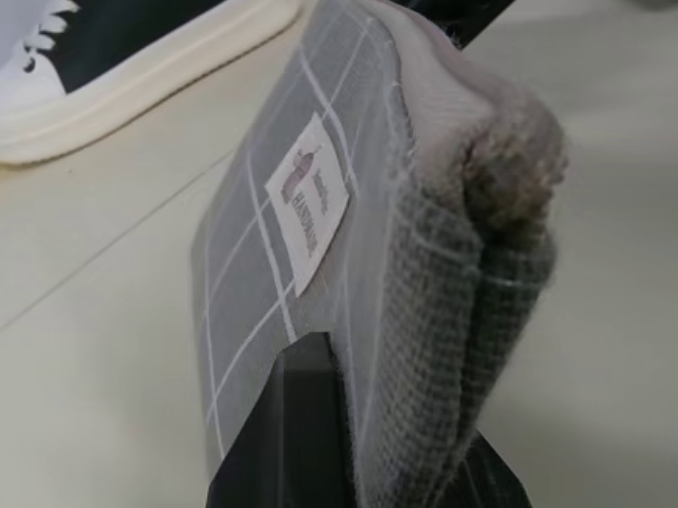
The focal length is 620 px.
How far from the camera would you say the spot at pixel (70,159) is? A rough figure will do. 42 cm
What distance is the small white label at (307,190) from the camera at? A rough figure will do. 13 cm
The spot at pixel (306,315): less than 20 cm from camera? yes
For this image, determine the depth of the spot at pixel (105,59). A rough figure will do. 42 cm
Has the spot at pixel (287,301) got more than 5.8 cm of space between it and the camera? yes
